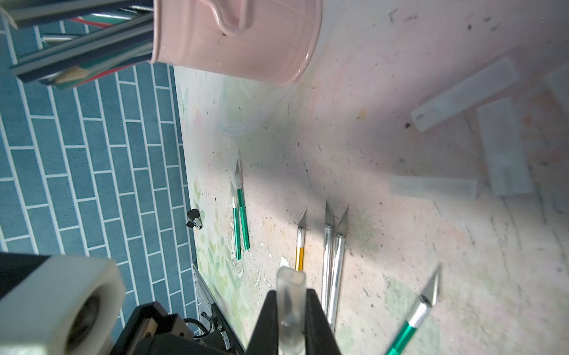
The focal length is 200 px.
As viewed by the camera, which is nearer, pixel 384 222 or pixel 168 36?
pixel 168 36

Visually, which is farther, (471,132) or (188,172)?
(188,172)

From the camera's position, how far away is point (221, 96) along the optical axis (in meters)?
0.333

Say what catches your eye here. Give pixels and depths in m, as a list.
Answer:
- protective cap (290, 292): 0.082 m
- pink cup (240, 40): 0.135 m

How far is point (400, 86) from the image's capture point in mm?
125

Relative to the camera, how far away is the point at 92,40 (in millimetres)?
101

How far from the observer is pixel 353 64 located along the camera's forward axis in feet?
0.481

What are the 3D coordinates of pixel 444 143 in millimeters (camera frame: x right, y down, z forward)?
(88, -21, 112)

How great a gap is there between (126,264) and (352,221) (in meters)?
0.699

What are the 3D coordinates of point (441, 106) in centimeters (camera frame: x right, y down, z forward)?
(8.6, -4.0, 11.1)

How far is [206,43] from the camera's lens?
12.9 cm

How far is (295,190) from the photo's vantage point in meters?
0.219

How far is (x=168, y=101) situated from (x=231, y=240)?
0.466 m

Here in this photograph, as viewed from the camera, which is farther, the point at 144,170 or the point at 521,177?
the point at 144,170

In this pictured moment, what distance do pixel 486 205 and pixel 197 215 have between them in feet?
1.863

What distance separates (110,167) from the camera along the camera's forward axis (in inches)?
20.89

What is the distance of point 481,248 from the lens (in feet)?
0.348

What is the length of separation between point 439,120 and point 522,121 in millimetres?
31
